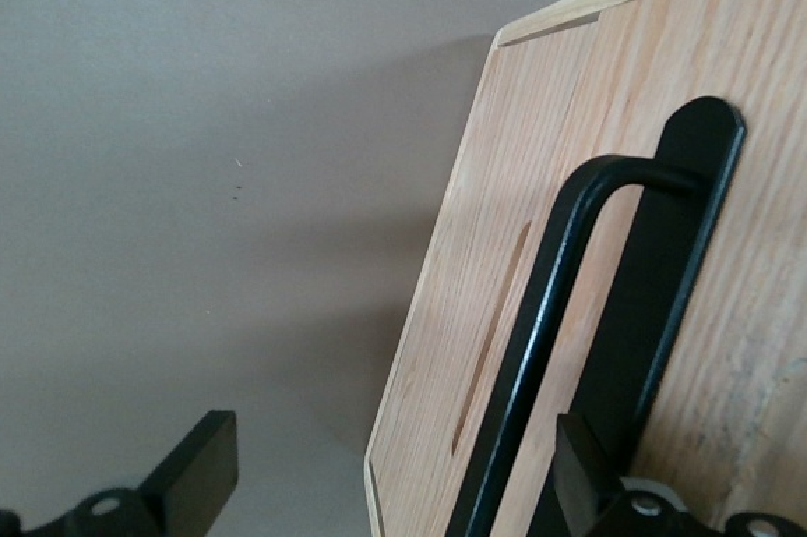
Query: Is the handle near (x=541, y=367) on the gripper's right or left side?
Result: right
